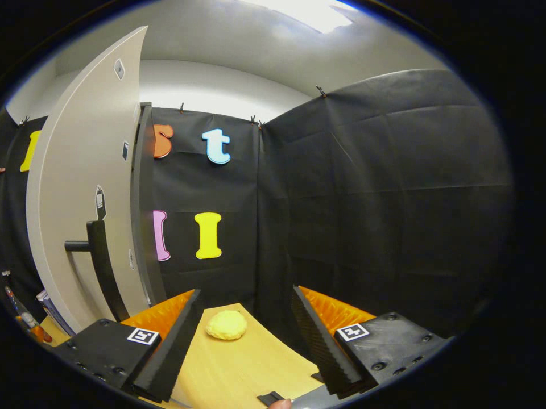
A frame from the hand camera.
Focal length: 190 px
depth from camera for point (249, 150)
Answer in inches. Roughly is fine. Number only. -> 50
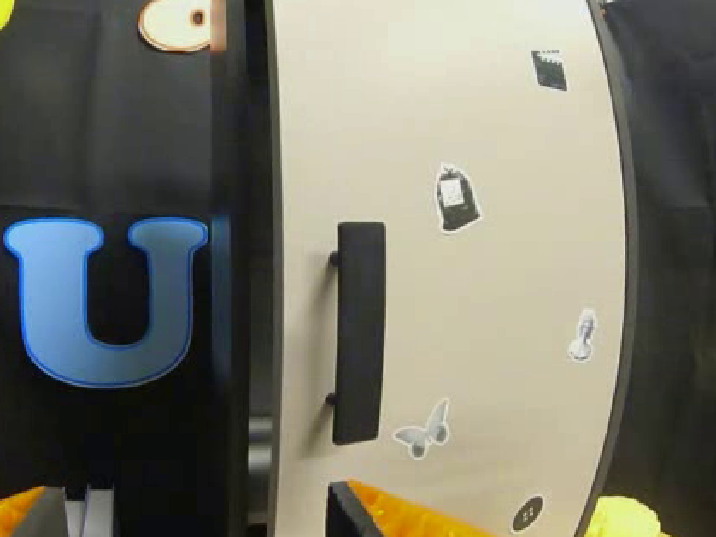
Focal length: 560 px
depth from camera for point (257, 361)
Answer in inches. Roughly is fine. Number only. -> 15
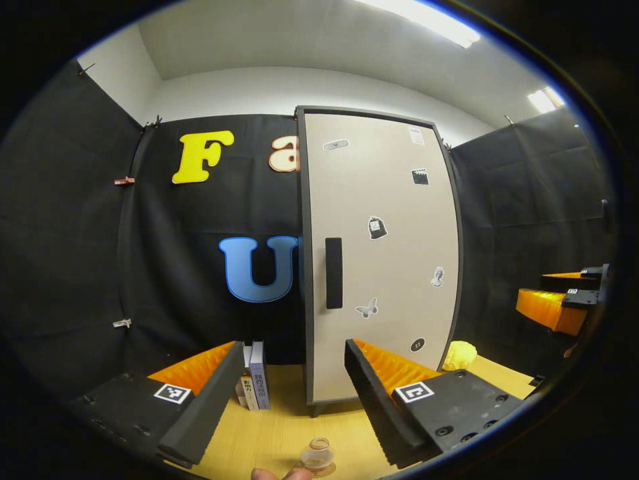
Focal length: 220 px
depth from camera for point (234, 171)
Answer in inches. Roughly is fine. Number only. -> 34
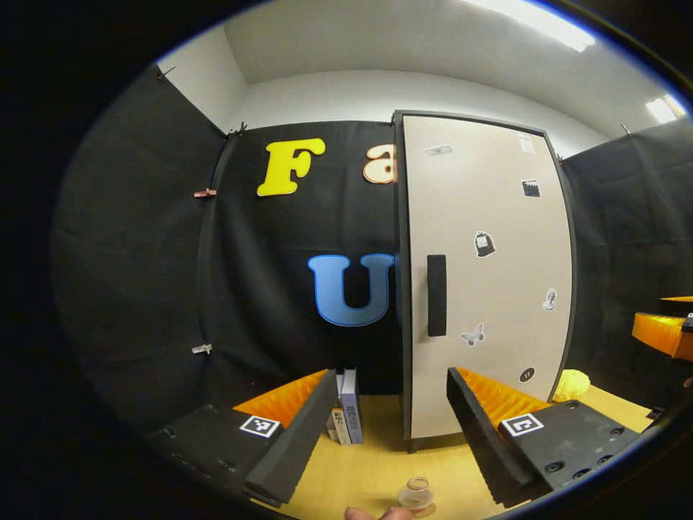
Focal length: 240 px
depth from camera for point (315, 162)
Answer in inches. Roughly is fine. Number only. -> 37
